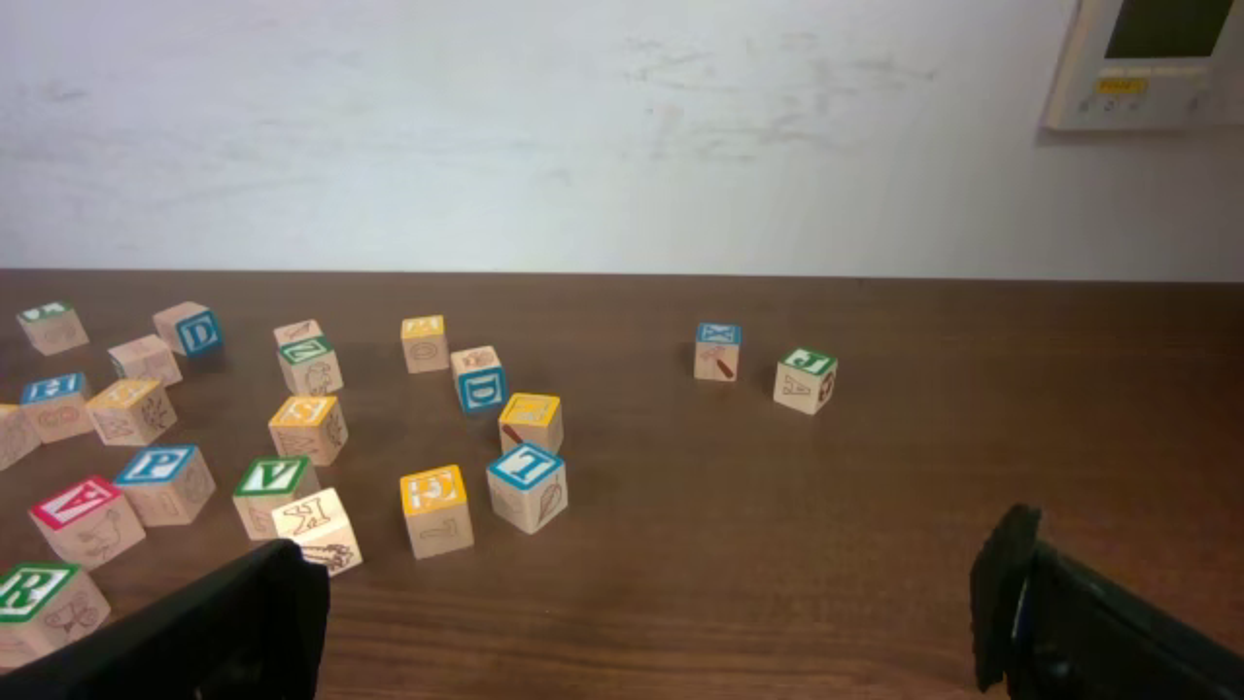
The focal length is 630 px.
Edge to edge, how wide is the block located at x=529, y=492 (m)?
0.044 meters
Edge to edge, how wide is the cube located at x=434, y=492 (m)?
0.029 meters
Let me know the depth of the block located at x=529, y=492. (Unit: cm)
31.9 centimeters
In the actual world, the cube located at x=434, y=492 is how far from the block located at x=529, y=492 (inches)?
1.9 inches
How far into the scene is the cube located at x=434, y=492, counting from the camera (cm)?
31.7 centimeters
